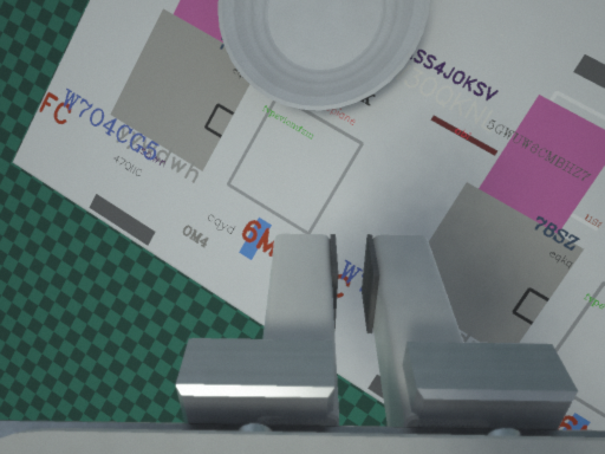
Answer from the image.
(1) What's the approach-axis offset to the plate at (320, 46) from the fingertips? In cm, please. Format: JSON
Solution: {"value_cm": 26}
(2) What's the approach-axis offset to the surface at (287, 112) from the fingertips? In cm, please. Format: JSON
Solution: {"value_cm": 24}
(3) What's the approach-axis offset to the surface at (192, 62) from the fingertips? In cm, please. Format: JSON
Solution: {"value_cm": 27}
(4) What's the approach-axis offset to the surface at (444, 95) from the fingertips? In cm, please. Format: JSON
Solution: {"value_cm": 23}
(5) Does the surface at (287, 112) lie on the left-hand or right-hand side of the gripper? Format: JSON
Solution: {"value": "left"}
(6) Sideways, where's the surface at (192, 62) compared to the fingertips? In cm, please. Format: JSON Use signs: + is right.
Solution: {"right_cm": -10}
